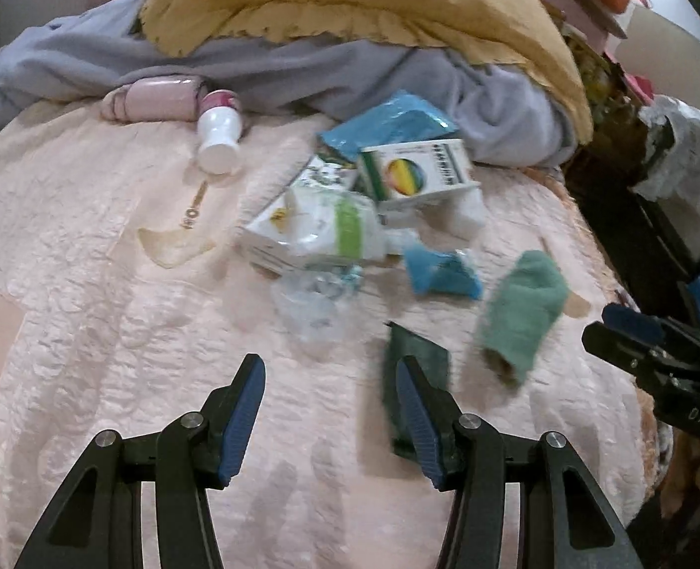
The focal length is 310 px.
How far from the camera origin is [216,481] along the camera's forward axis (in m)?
0.06

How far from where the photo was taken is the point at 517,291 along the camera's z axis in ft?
0.68

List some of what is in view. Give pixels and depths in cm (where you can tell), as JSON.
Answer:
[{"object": "blue packet", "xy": [386, 123], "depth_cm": 27.3}, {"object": "crumpled white-and-green wrapper", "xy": [319, 232], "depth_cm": 18.6}, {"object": "heaped grey blanket", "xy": [284, 64], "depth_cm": 27.2}, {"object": "torn blue wrapper", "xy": [441, 274], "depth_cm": 22.8}, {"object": "yellow quilt", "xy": [359, 3]}, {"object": "pale pink bedspread", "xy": [84, 288], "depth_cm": 15.5}]

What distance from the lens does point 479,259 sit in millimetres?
276

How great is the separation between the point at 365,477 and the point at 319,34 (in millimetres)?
402

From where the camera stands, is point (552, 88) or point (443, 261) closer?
point (443, 261)

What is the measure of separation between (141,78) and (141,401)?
1.275 ft

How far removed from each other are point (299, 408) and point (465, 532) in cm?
13.9

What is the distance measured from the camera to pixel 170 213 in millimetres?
225

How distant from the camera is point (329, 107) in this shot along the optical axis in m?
0.32

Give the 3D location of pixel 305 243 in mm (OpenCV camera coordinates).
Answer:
(-27, -25, 185)

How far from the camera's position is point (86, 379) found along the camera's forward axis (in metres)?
0.13

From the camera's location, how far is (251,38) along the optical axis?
0.850 feet

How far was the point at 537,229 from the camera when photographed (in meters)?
0.31

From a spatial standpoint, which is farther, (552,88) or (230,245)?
(552,88)

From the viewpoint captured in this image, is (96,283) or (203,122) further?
(203,122)

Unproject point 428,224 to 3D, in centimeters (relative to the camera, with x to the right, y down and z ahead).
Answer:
(7.8, -5.8, 29.1)

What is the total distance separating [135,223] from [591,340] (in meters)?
0.33
